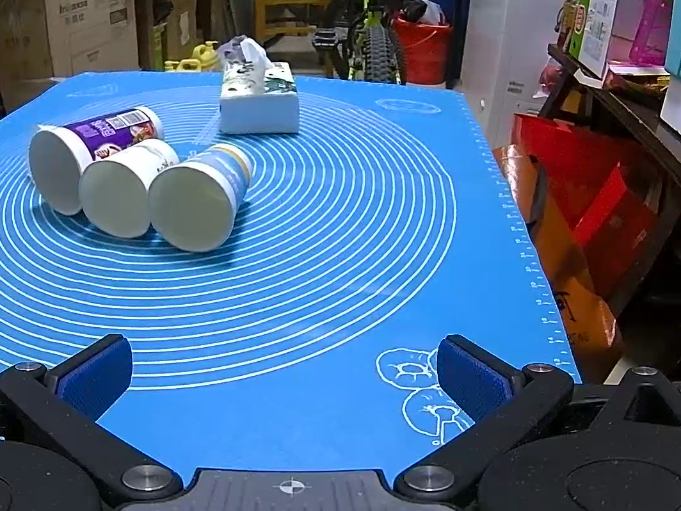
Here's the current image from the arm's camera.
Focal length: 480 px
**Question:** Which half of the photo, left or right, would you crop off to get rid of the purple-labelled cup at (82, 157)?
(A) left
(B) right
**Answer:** (A) left

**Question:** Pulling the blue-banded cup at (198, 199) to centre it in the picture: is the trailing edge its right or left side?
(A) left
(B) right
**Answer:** (A) left

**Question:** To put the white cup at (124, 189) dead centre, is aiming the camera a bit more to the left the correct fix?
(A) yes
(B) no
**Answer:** (A) yes

